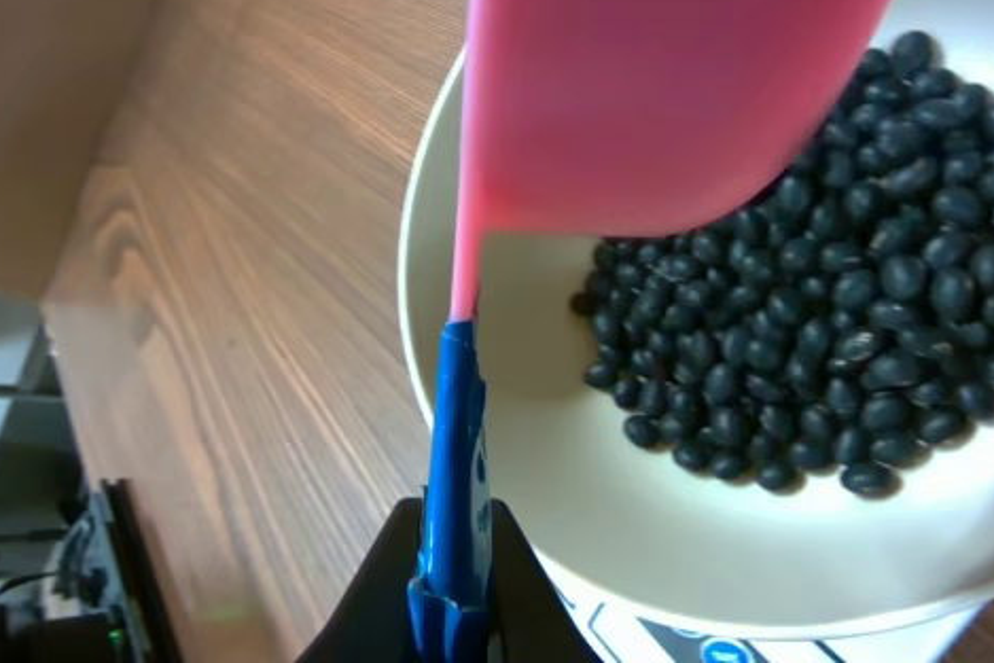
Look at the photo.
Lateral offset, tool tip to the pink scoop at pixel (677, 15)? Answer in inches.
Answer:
1.0 in to the right.
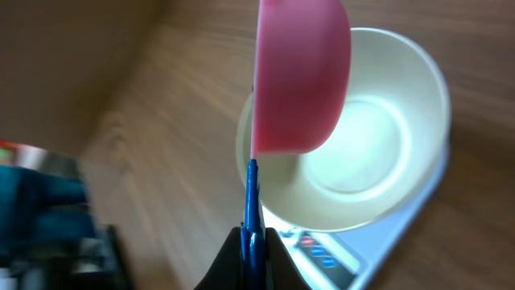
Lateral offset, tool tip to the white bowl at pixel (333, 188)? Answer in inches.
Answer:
2.9 in to the right.
